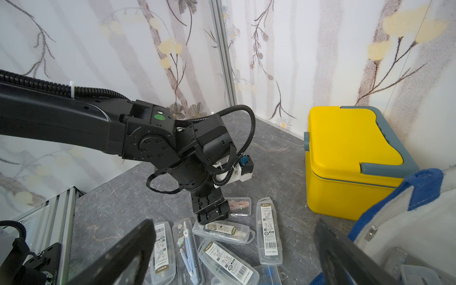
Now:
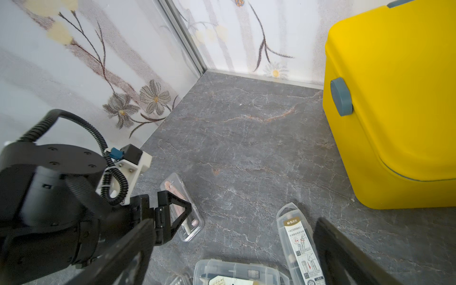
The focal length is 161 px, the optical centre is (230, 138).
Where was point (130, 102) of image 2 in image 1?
[181, 111]
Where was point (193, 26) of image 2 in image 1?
[237, 79]
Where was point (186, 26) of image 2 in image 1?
[233, 78]
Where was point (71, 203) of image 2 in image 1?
moved
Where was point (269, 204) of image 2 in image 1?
[255, 196]
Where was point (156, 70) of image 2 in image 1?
[205, 97]
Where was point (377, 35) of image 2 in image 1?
[329, 118]
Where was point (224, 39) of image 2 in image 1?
[255, 93]
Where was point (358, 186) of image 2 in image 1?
[307, 194]
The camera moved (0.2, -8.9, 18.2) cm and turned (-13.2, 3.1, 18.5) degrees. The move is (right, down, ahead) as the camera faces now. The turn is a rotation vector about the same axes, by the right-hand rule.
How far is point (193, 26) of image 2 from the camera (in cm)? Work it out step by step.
In image 1: (237, 79)
Lens distortion: small, but non-square pixels can throw off triangulation
Depth ≈ 51.1 cm
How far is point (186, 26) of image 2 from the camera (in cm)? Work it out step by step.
In image 1: (233, 78)
Lens distortion: small, but non-square pixels can throw off triangulation
Depth ≈ 52.8 cm
